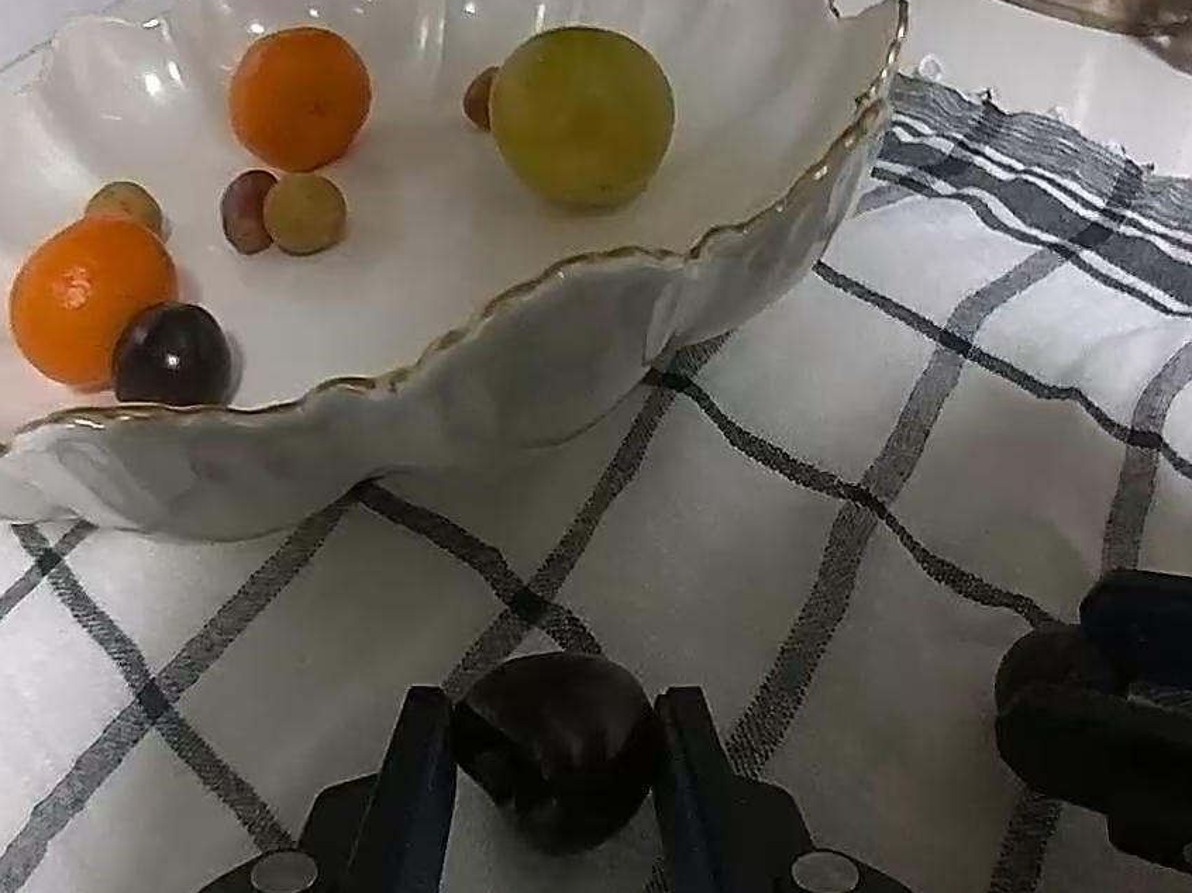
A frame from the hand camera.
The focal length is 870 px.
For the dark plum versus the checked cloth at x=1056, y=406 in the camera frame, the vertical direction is down.
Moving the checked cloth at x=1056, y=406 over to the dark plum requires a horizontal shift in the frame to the left.
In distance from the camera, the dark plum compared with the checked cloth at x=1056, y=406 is closer.
